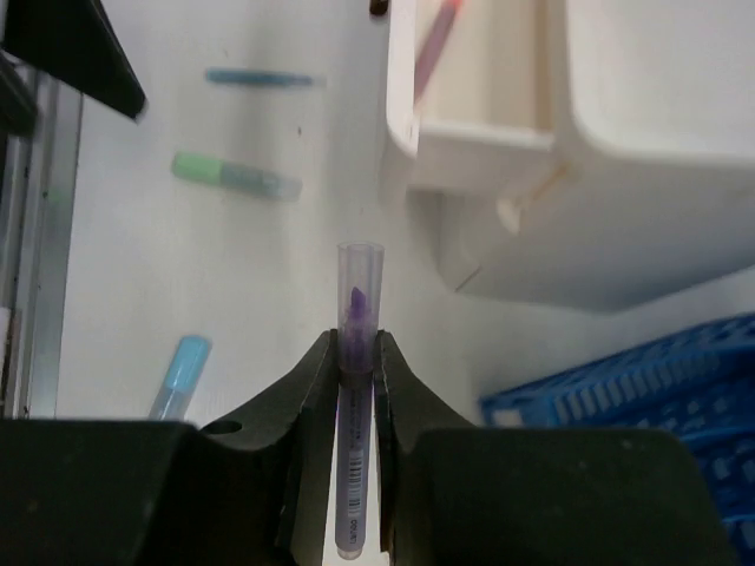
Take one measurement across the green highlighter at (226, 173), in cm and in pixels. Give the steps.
Real size ≈ 12.1 cm
Edge pixels: (172, 162), (299, 189)
Size in pixels = √((299 - 172)² + (189 - 162)²) = 130 px
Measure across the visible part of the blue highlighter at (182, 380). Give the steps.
Real size ≈ 2.5 cm
Edge pixels: (166, 374), (195, 386)
Size in pixels = √((195 - 166)² + (386 - 374)²) = 31 px
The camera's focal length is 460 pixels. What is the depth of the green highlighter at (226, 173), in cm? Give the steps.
Depth = focal length · real size / size in pixels = 460 · 12.1 / 130 = 42.8 cm
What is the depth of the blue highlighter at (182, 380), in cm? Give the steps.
Depth = focal length · real size / size in pixels = 460 · 2.5 / 31 = 37.1 cm
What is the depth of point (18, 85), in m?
0.176
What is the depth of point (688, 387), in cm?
38.5
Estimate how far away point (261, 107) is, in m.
0.475
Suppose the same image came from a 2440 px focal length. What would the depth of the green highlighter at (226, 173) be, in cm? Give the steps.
Depth = focal length · real size / size in pixels = 2440 · 12.1 / 130 = 227.1 cm
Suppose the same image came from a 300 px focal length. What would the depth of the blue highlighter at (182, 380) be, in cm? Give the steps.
Depth = focal length · real size / size in pixels = 300 · 2.5 / 31 = 24.2 cm
